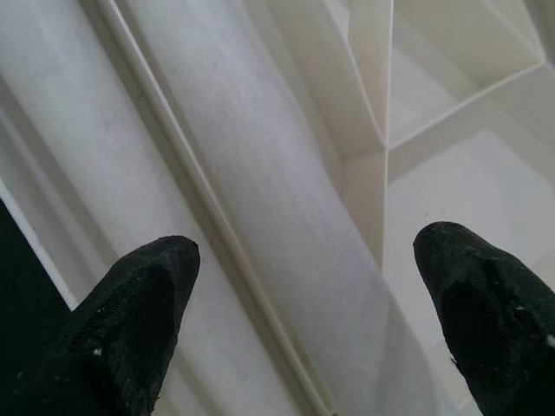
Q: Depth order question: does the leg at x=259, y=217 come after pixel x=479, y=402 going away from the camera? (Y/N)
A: Y
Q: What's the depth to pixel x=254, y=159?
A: 11.1 cm
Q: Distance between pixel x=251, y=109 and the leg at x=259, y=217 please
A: 3.5 cm
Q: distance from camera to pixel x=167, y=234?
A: 12.2 cm
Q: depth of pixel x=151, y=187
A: 11.5 cm
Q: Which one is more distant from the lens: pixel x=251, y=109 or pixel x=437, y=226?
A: pixel x=251, y=109
